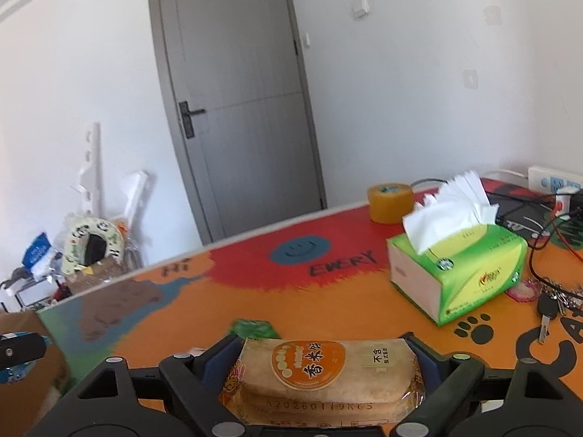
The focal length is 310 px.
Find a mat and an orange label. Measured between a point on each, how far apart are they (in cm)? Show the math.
Mat: at (332, 299), depth ~ 36.0 cm
Orange label: at (320, 375), depth ~ 10.5 cm
Difference in the image plane ~ 1.3 cm
Depth difference = 36.0 - 10.5 = 25.5 cm
Total distance = sqrt(difference in the image plane**2 + depth difference**2) = sqrt(1.3**2 + 25.5**2) = 25.5 cm
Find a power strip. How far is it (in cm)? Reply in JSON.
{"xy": [563, 183], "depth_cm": 46.0}
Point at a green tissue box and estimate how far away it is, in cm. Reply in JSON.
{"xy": [459, 270], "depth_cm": 26.6}
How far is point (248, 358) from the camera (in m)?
0.112
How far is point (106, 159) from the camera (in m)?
1.472
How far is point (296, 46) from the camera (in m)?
1.605
